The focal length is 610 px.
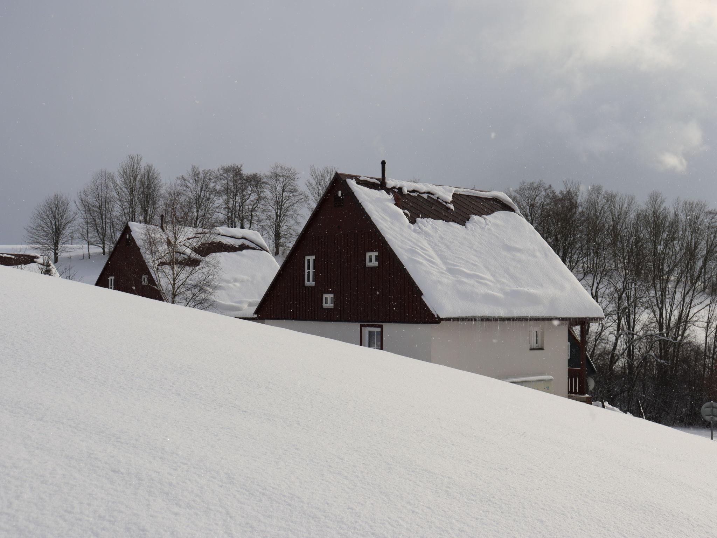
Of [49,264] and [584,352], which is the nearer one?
[584,352]

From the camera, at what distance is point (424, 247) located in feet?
63.3

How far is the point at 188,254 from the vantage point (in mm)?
31031

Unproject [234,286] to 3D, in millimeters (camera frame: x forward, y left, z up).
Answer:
(31922, 6561, -932)

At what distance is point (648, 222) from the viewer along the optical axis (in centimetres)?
4319

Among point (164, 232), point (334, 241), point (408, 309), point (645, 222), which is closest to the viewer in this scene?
point (408, 309)

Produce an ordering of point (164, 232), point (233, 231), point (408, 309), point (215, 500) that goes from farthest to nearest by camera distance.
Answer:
point (233, 231) > point (164, 232) > point (408, 309) > point (215, 500)

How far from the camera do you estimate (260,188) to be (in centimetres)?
6325

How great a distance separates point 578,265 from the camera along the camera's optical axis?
41625mm

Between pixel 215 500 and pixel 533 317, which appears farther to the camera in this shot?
pixel 533 317

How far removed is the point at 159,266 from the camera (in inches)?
1148

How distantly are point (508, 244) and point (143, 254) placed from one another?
1851cm

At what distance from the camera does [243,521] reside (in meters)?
2.52

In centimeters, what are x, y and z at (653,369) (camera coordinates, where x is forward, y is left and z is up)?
(3878, -1887, -645)

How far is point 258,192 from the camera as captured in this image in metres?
63.1

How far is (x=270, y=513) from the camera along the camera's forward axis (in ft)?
8.56

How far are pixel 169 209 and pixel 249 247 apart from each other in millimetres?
6014

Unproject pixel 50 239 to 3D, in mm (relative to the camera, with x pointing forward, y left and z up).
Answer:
(67625, 34427, 3304)

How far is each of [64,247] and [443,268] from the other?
214 ft

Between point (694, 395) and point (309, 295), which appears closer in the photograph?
point (309, 295)

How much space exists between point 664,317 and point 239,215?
4047 cm

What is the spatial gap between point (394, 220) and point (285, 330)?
10.9m

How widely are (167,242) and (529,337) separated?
15.8 m
